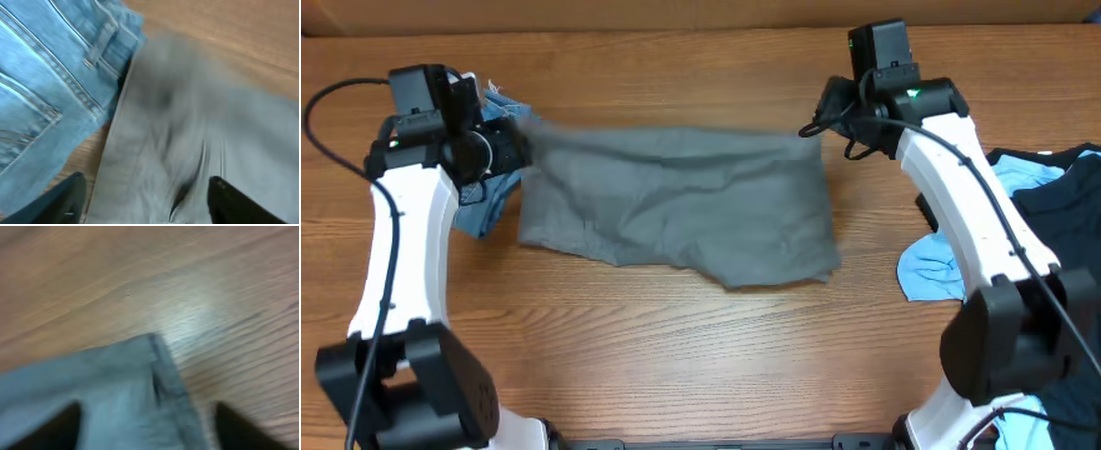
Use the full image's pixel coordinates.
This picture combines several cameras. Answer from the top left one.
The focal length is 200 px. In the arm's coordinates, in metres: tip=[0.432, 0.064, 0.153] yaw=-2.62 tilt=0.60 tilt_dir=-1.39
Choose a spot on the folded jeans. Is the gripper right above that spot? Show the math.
Folded jeans: pixel (4, 93)
Where the gripper would land: (118, 152)
Error right in the image ≈ -0.107 m
Error up in the image ≈ 0.058 m
Image right, in the arm's axes = (cos(yaw), sin(yaw)) = (cos(-2.62), sin(-2.62)) = (-0.867, -0.498)
Image up, in the arm's axes = (-sin(yaw), cos(yaw)) = (0.498, -0.867)
Move = error right × image right + error up × image up = -0.107 × (-0.867, -0.498) + 0.058 × (0.498, -0.867) = (0.122, 0.003) m
New position = tip + move = (0.432, 0.064) + (0.122, 0.003) = (0.554, 0.067) m
Length of the move = √(0.122² + 0.003²) = 0.122 m
Lined up (within 0.02 m)? 0.122 ≥ 0.02, so no
